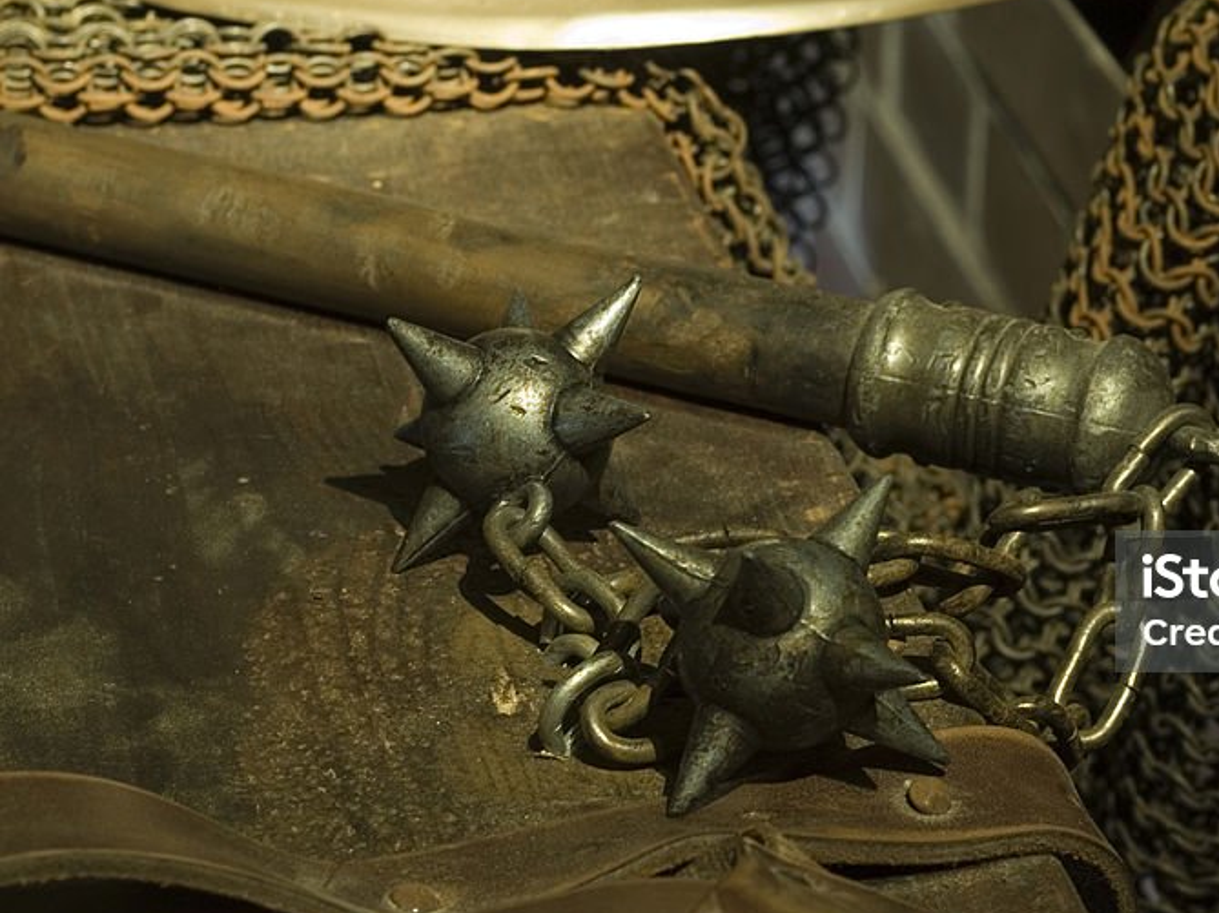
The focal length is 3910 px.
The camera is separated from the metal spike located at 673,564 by 106 centimetres.
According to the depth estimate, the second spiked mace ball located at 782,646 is 103 centimetres from the camera.
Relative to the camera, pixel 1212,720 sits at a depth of 145 centimetres.
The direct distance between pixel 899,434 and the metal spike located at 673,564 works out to 19 centimetres.
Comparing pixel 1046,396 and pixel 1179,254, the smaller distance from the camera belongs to pixel 1046,396.
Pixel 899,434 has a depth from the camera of 123 centimetres.
